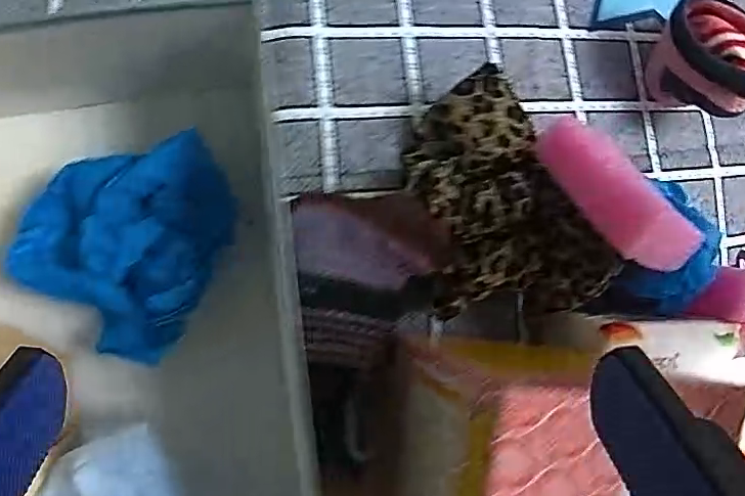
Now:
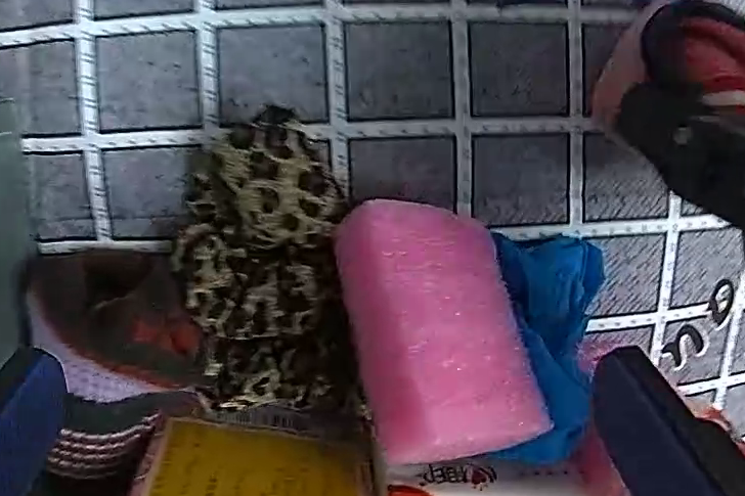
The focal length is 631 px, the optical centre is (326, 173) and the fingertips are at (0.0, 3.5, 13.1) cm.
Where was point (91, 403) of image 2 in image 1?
[367, 286]
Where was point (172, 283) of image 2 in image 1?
[413, 202]
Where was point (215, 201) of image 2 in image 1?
[430, 148]
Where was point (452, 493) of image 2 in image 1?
[647, 324]
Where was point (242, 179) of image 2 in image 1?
[466, 116]
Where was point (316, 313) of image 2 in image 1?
[530, 202]
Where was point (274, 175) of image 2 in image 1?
[490, 110]
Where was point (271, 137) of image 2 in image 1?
[487, 84]
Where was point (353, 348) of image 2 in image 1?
[564, 222]
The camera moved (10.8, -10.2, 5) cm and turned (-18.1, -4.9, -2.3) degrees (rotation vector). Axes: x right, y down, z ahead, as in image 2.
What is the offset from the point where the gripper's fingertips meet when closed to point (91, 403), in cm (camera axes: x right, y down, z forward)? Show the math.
Match in image 1: (367, 286)
Lens distortion: too large to triangulate
Estimated depth ≈ 17.9 cm
Right of the camera ≈ -7.4 cm
Down from the camera ≈ 7.2 cm
Offset = (right, down, depth) - fingertips = (-7.4, 7.2, 17.9) - (0.0, 3.5, 13.1) = (-7.4, 3.7, 4.8) cm
Between the fingers? no
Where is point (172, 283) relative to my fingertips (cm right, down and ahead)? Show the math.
Match in image 1: (413, 202)
Lens distortion: small
With the camera's turn undone = (413, 202) rotated by (18.1, 4.9, 2.3) degrees = (476, 2)
Parallax in x = 476 - 172 = 304 px
Pixels from centre = 476 - 326 = 150 px
Depth = (focal length · move right - pixels from centre · move ahead) / parallax = (631 · 10.8 - 150 · 5) / 304 = (6814.8 - 750) / 304 = 6064.8 / 304 = 19.9 cm
Right of the camera ≈ -5.0 cm
Down from the camera ≈ 3.6 cm
Offset = (right, down, depth) - fingertips = (-5.0, 3.6, 19.9) - (0.0, 3.5, 13.1) = (-5.0, 0.1, 6.8) cm
Between the fingers? no
